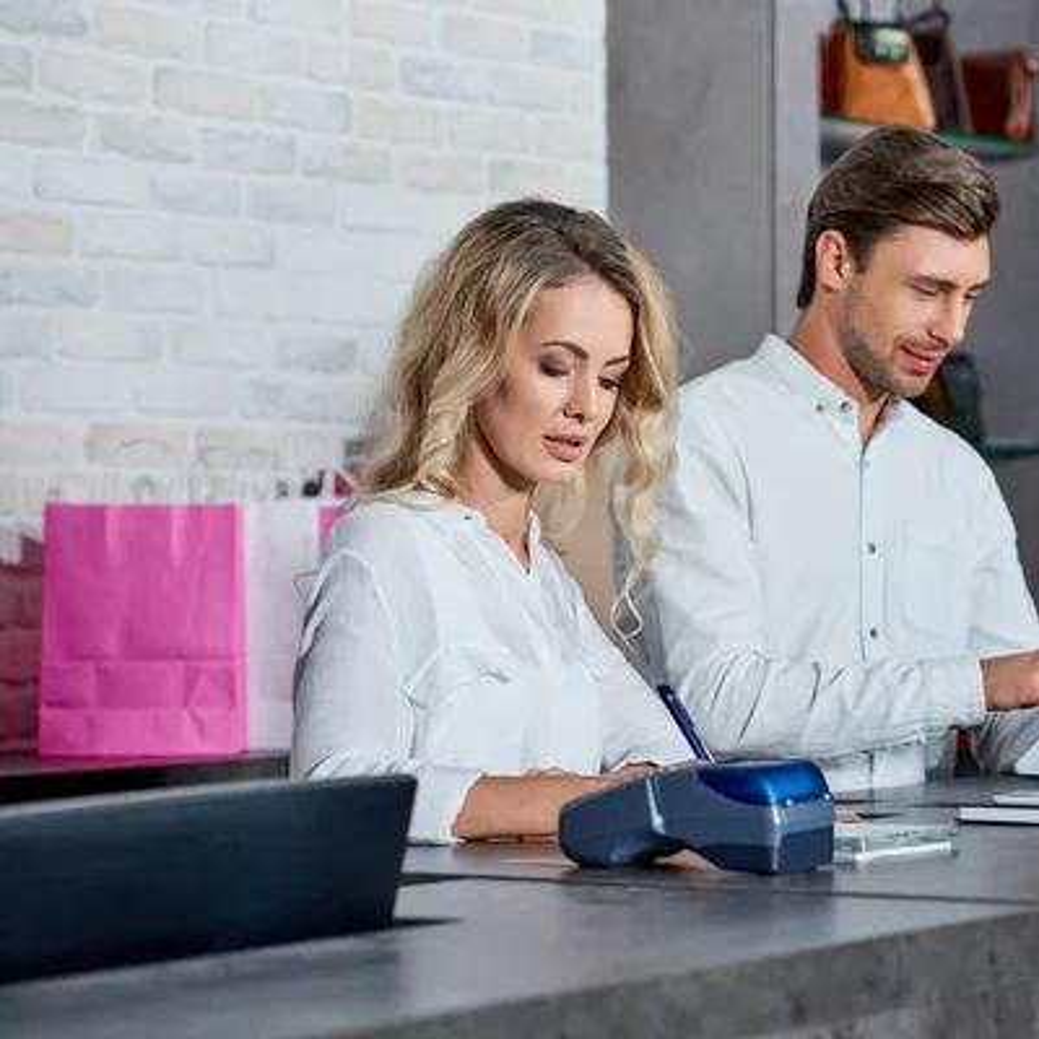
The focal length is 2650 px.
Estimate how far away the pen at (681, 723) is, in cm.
283.4
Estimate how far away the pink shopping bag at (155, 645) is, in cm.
371.9
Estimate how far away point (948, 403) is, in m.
5.070
